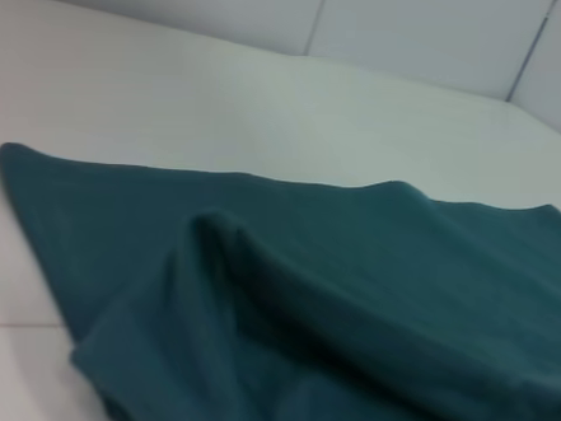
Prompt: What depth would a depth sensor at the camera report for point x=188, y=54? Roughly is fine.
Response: approx. 84 cm

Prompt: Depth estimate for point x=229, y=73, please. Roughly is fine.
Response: approx. 83 cm

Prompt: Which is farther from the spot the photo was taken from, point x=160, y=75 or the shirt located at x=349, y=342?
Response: point x=160, y=75

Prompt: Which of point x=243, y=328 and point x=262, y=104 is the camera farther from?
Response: point x=262, y=104

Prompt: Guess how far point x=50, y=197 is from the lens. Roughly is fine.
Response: approx. 46 cm

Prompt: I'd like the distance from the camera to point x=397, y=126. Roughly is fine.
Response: approx. 87 cm

